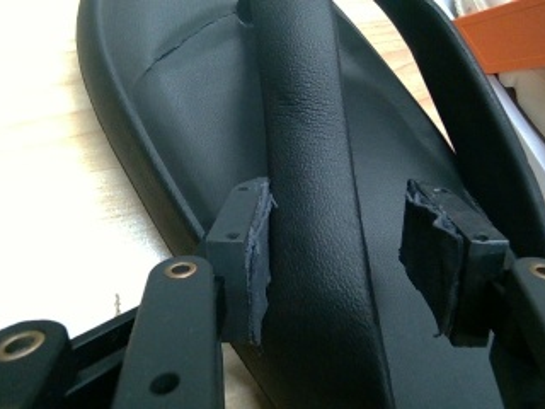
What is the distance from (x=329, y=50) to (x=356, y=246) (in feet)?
0.190

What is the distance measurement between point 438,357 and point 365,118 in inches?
4.12

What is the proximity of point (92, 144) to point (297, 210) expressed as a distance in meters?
0.085

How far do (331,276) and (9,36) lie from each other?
0.153 meters

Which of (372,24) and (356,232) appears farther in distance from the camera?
(372,24)

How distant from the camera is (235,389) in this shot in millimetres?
98

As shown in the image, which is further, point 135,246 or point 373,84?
point 373,84

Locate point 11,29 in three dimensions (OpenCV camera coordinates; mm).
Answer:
(-100, -67, 150)

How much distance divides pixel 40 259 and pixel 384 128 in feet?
0.469

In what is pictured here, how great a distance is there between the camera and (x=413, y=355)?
0.117m

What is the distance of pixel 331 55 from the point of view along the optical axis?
0.106m

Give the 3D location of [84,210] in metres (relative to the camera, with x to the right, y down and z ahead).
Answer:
(-0.061, 0.002, 0.126)

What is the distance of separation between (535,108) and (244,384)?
7.24 inches

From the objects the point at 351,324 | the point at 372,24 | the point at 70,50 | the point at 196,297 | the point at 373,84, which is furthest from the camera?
the point at 372,24

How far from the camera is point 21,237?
119mm

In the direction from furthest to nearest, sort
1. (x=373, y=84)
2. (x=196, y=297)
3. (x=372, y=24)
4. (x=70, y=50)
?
(x=372, y=24), (x=373, y=84), (x=70, y=50), (x=196, y=297)

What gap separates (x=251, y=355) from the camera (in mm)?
93

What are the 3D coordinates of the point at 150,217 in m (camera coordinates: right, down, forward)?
(-0.040, 0.004, 0.127)

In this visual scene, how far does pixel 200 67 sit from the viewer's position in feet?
0.463

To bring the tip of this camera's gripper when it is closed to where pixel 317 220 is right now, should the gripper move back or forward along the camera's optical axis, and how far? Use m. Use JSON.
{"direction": "back", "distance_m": 0.018}

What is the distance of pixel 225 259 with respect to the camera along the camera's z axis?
7.4 centimetres

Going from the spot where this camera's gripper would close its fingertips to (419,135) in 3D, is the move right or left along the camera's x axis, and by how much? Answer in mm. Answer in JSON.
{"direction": "right", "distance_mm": 52}

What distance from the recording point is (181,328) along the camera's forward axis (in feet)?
0.188

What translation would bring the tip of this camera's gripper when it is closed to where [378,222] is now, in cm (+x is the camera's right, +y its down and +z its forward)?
(2.4, 0.5, 3.4)

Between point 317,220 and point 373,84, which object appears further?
point 373,84

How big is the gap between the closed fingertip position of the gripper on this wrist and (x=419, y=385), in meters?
0.061

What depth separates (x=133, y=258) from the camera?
0.122 m
